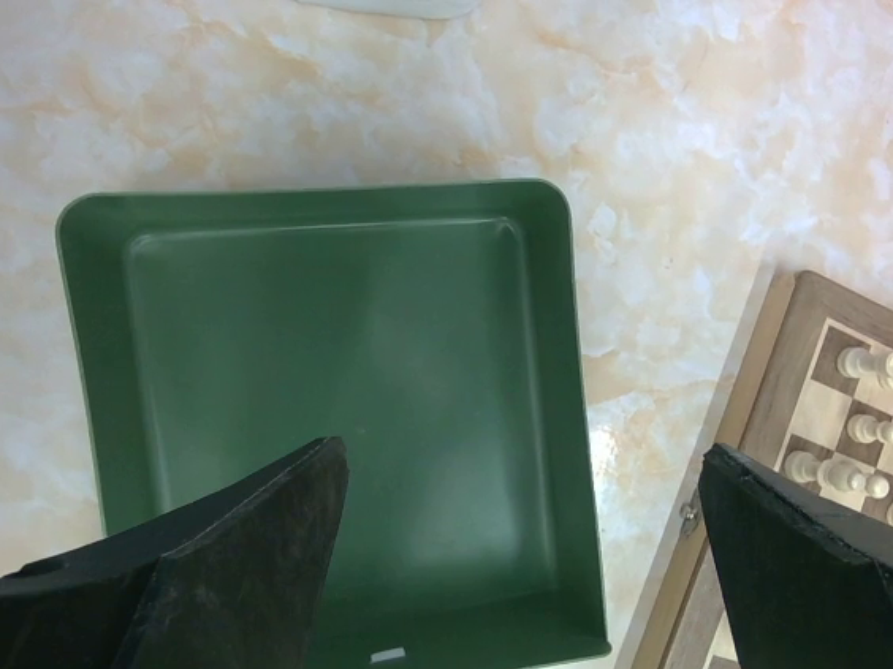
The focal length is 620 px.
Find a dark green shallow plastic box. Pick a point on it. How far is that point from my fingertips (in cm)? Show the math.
Where the fingertips would meet: pixel (518, 460), depth ≈ 14.9 cm
Dark green shallow plastic box: pixel (396, 320), depth ≈ 29.0 cm
Forward = object depth - fingertip depth = 29.0 - 14.9 = 14.1 cm
Right of the fingertips ≈ -5.6 cm
Down from the fingertips ≈ -4.7 cm
Straight-line distance = √(forward² + right² + down²) = √(14.1² + (-5.6)² + (-4.7)²) = 15.9 cm
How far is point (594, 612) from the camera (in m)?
0.270
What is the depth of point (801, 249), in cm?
34.8
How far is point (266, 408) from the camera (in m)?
0.277
